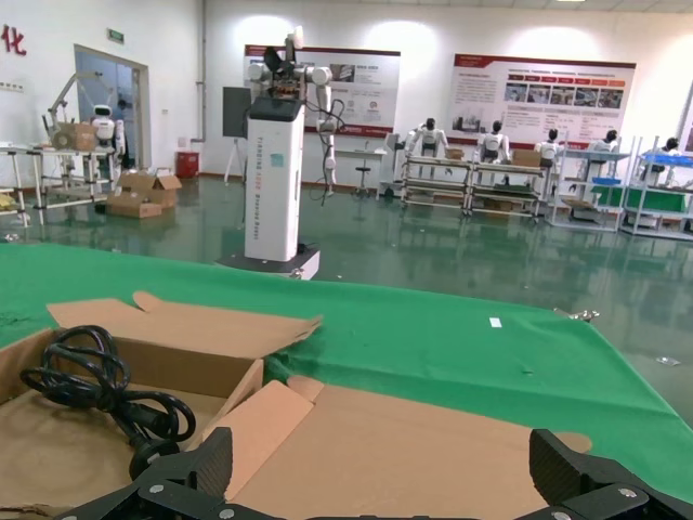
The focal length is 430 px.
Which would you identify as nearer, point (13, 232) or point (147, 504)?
point (147, 504)

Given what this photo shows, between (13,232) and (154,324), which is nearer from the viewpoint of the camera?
(154,324)

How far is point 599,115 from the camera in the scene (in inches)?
235.14

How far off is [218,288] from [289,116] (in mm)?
1870

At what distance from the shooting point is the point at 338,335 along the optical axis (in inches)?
24.60

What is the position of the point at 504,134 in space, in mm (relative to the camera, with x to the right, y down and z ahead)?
(2196, -1805, 5979)

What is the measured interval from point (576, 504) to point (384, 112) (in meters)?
6.796

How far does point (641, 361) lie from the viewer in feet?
7.702

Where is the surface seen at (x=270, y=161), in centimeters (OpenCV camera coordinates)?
(-46.0, -58.7, 247.8)

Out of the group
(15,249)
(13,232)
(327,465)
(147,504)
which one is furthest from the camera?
(13,232)

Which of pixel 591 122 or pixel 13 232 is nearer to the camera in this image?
pixel 13 232

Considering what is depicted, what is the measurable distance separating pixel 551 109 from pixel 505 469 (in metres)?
6.801

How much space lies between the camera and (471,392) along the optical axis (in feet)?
1.644

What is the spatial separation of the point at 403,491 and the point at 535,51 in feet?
22.698

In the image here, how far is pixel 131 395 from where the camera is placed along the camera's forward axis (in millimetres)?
385

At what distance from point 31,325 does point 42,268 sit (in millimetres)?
270

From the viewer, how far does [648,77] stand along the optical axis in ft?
18.860

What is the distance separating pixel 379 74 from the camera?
6.289 metres

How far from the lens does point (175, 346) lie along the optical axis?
18.36 inches

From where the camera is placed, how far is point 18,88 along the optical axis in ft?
14.895

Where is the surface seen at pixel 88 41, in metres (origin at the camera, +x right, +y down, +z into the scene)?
(-3.202, -2.712, 5.151)

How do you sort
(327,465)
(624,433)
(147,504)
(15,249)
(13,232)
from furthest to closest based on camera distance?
(13,232), (15,249), (624,433), (327,465), (147,504)

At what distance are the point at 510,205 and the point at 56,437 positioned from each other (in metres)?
6.226
